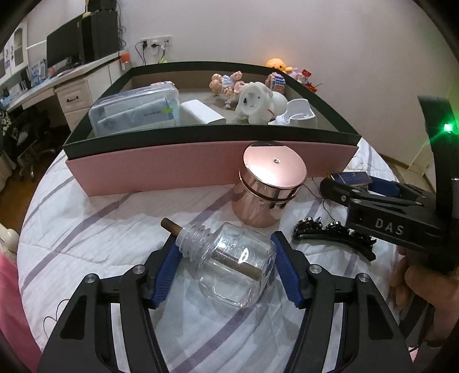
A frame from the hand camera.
1. Would the lens need a shorter focus distance for the rose-gold jar than for the white plush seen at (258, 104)?
Yes.
2. Which would a lidar pulse from the camera bounce back from later: the rose-gold jar or the white plush?
The white plush.
